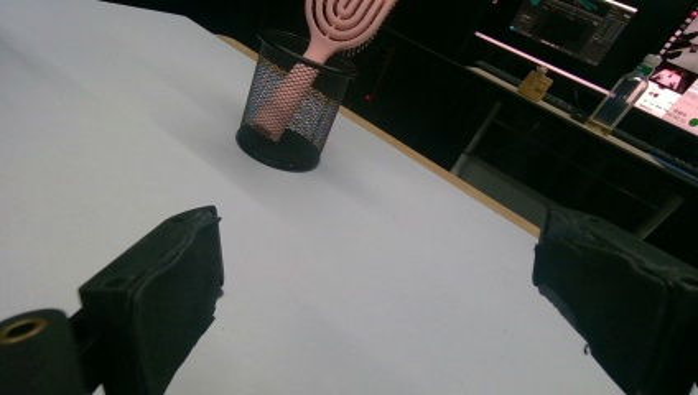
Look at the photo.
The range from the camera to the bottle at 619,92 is 43.3 inches.
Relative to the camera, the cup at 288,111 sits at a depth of 11.6 inches.
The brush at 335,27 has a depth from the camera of 12.9 inches.
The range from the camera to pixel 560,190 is 62.0 inches.
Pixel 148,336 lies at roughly 2.3 inches from the camera.
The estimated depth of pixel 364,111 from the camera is 75.4 inches.
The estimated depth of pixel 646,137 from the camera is 53.5 inches.
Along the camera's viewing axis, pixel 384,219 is 12.6 inches out.
